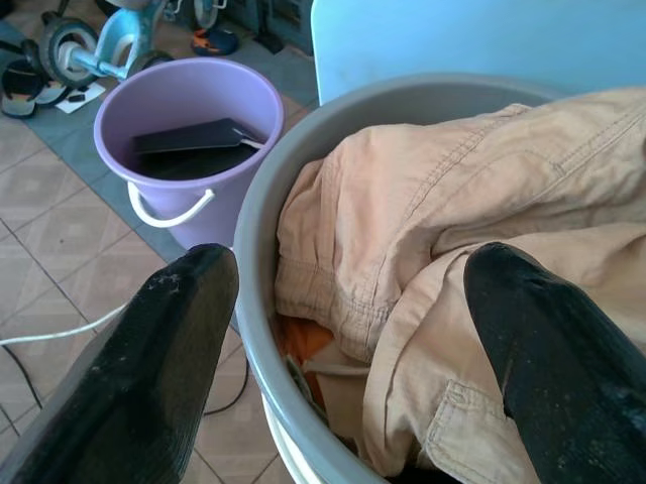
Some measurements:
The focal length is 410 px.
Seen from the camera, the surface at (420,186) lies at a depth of 23.4cm.
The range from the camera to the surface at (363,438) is 20.7cm.
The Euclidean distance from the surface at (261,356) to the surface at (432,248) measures 11.5cm.
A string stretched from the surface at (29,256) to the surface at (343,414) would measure 92.2cm.
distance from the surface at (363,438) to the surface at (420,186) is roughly 13.9cm
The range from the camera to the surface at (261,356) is 20.1cm.
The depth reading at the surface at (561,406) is 6.5cm.
